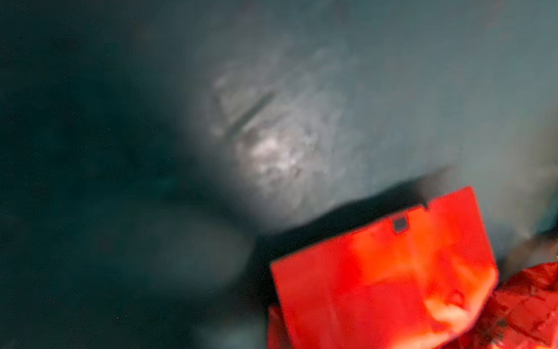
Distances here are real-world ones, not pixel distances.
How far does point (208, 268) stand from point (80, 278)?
0.066 ft

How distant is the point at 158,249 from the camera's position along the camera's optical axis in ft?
0.21

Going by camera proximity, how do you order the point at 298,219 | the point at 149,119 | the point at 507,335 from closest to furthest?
1. the point at 149,119
2. the point at 298,219
3. the point at 507,335

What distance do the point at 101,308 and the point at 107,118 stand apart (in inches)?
1.26

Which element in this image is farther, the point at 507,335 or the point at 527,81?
the point at 507,335

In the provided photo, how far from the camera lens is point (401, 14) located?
0.06 meters

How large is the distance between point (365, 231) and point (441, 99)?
0.03m

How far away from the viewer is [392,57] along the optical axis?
0.07m

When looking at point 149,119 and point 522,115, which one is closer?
point 149,119

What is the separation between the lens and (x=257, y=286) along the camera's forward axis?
8.0cm

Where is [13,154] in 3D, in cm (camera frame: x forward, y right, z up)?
(4.7, -3.0, 0.2)

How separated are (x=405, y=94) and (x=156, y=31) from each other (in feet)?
0.15

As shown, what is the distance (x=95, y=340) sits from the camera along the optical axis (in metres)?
0.07

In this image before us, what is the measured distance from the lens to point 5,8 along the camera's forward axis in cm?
4.0

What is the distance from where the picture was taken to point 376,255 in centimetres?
7.7

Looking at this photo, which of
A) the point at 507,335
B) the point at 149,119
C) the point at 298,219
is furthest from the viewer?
the point at 507,335

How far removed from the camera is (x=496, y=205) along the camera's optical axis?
0.11 meters

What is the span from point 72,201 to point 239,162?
2.3cm

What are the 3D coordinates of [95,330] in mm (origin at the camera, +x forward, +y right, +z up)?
(66, -30, -25)

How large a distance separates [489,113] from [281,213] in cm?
5.6

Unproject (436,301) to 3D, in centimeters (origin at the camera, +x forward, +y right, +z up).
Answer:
(7.9, 3.5, -2.6)

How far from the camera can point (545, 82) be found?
0.09 m
